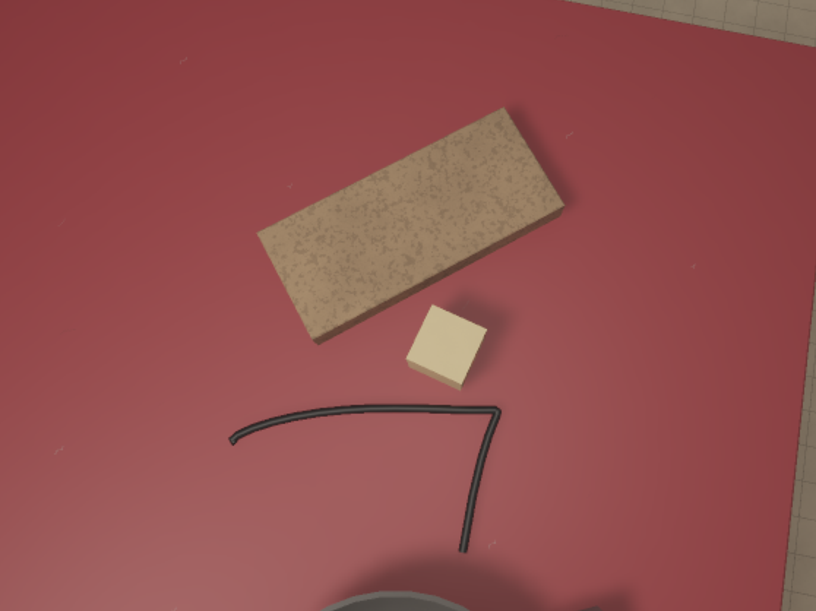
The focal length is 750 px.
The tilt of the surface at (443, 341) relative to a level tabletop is 0 degrees.
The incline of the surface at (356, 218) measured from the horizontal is 0 degrees.
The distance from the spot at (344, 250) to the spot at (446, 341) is 8.9 cm.
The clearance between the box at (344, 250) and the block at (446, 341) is 1.9 cm.
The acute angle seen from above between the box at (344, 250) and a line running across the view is 28 degrees.
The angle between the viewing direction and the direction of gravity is 13 degrees.
